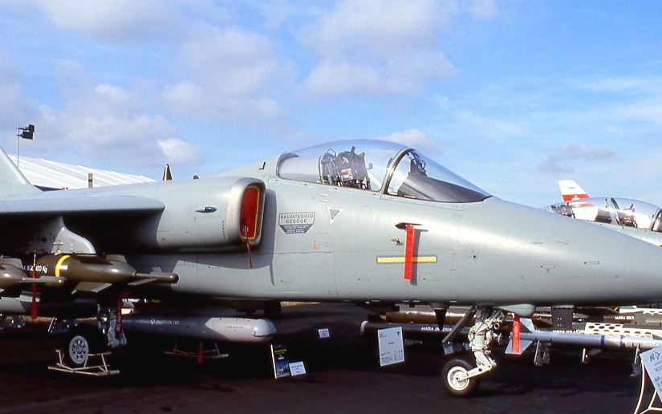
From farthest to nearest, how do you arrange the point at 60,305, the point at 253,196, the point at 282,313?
the point at 282,313
the point at 60,305
the point at 253,196

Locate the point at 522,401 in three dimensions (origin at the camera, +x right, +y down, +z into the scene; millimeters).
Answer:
(2128, 2162, 7135)

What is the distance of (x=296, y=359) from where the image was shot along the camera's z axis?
1022 cm

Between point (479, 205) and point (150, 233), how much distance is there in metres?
4.09

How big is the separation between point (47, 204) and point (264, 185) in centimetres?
275

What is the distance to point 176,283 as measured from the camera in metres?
8.35

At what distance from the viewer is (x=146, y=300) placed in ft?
37.0

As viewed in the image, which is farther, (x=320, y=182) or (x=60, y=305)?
(x=60, y=305)

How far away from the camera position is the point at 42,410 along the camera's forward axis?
624cm

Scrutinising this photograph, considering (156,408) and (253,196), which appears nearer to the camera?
(156,408)

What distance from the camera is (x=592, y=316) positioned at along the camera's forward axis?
1190cm

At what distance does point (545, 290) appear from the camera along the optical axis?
654cm

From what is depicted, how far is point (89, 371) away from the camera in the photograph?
8.33 metres

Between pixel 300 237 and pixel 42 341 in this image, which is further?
pixel 42 341

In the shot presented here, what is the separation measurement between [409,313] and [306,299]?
14.9 feet

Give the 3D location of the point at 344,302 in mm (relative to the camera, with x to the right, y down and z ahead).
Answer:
(163, 1150, 7759)

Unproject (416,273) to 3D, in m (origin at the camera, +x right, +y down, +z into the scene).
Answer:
(0.94, 0.74, 7.08)

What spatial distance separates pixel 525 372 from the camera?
363 inches

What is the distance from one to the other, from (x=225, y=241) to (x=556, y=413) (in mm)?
4070

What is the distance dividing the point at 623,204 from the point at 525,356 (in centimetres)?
375

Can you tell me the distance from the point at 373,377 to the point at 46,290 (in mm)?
4460

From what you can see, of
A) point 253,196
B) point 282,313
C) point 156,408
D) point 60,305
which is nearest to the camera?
point 156,408

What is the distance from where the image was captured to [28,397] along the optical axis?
22.4 feet
